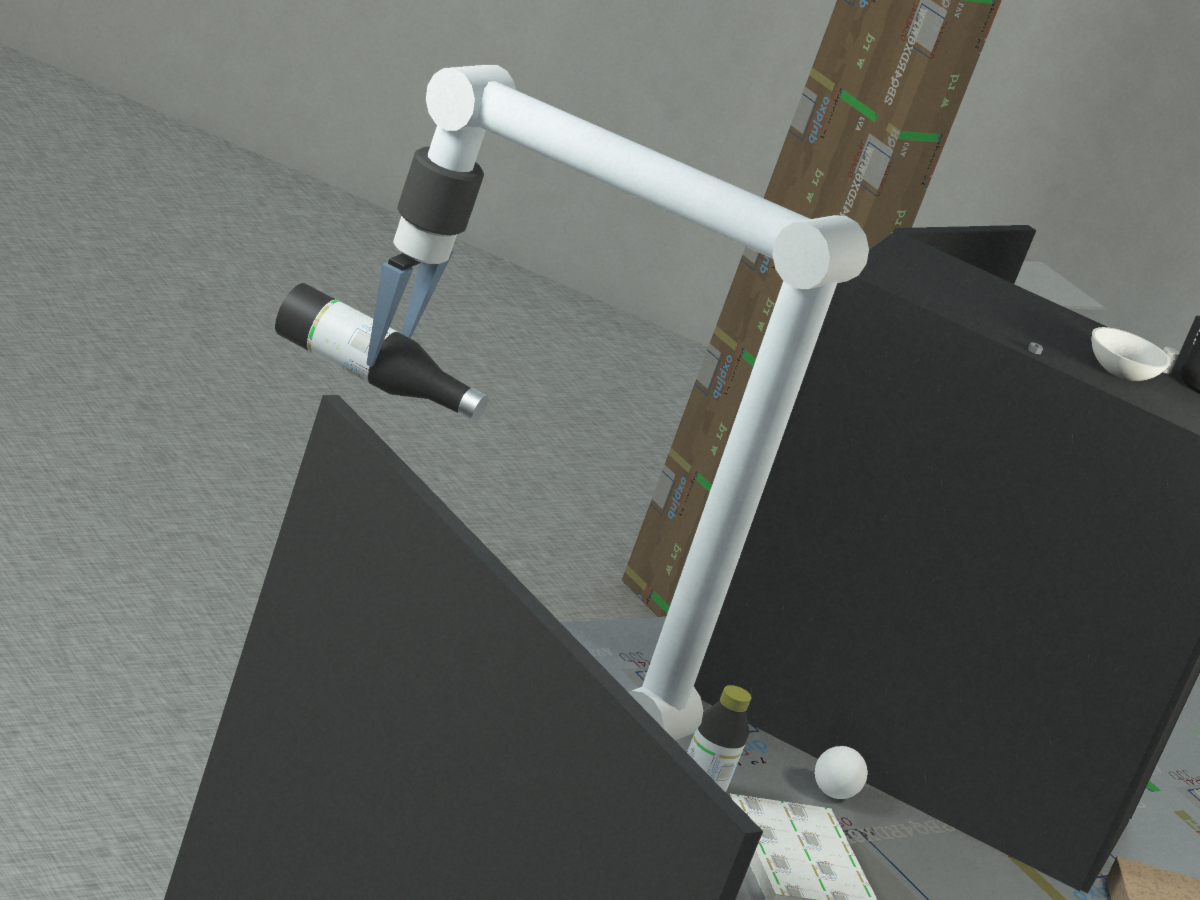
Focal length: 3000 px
Straight-line distance, the bowl located at x=1128, y=354 to the ball located at x=841, y=772 (feet)?
1.8

Straight-line distance, the bottle located at x=350, y=349 to pixel x=468, y=381 (feet)?
9.0

Straight-line distance, pixel x=1132, y=115 to pixel x=221, y=696 (feet)?
7.9

Straight-line distance, pixel x=706, y=669 to pixel x=1157, y=473 (feet)?
1.9

Straight-line distance, pixel x=649, y=807 to pixel x=948, y=531 (feet)?
2.2

